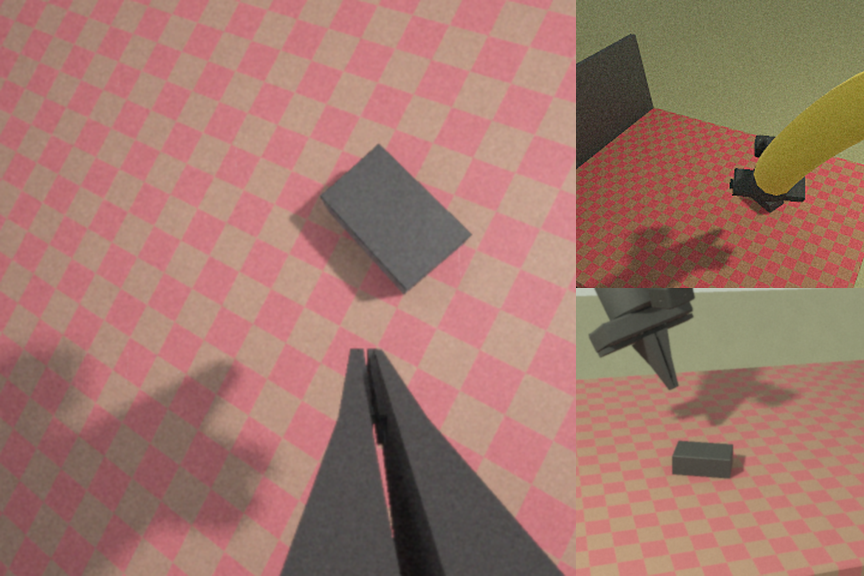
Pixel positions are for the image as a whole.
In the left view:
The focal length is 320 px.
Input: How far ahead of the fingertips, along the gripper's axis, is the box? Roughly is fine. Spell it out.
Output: eight centimetres
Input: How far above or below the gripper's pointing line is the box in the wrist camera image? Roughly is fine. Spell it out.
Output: three centimetres up
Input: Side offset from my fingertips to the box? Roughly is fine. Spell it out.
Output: two centimetres right
